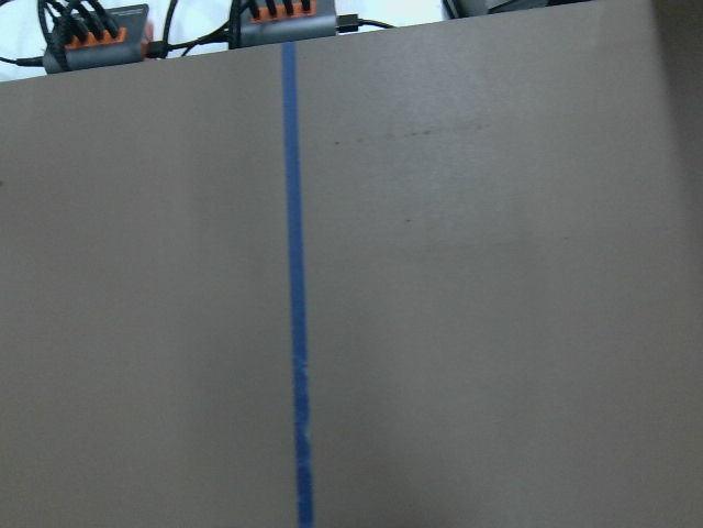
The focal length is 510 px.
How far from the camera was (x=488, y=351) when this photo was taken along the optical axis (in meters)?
0.321

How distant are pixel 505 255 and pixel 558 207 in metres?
0.047

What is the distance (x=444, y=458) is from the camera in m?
0.315

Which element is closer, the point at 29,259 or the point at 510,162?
the point at 510,162

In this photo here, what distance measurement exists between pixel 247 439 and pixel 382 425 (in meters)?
0.088

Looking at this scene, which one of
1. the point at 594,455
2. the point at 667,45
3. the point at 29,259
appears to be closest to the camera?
the point at 594,455

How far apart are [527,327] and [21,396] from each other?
0.343 metres

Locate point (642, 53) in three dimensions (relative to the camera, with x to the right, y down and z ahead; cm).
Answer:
(19.3, -14.0, 33.9)

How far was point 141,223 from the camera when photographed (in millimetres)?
356

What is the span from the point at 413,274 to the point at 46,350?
257mm

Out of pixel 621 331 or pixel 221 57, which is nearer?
pixel 621 331

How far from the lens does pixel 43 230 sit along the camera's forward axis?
0.362m

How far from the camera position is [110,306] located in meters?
0.350

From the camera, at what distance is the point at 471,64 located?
13.72 inches

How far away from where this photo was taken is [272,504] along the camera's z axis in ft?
1.054

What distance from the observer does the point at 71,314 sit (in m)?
0.352

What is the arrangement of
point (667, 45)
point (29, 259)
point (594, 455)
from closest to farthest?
1. point (594, 455)
2. point (667, 45)
3. point (29, 259)

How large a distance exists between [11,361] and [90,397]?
65 millimetres

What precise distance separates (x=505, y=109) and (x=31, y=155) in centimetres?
34.1

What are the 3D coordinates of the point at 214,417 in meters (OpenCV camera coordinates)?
(-0.090, 0.101, 0.332)

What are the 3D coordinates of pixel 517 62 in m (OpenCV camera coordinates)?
(0.112, -0.136, 0.346)

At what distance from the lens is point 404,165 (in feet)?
1.127
